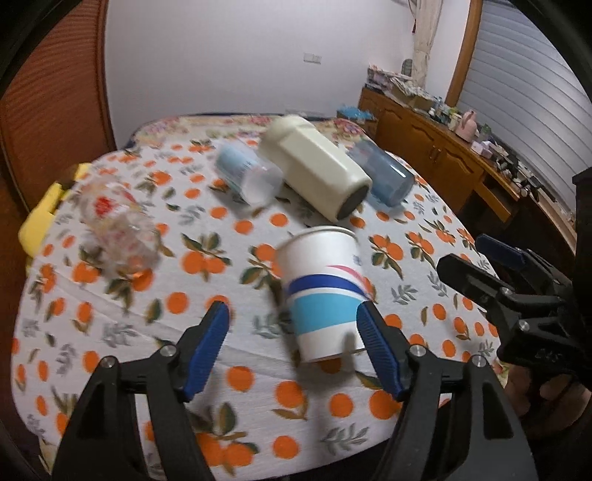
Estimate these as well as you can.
Find the depth of the surface at (332,75). -> 170.4 cm, roughly.
Which is closer to where the photo was taken from, the surface at (262,301) or the surface at (322,386)? -> The surface at (322,386) is the nearer one.
The surface at (486,198) is how far from the camera? -> About 93.6 cm.
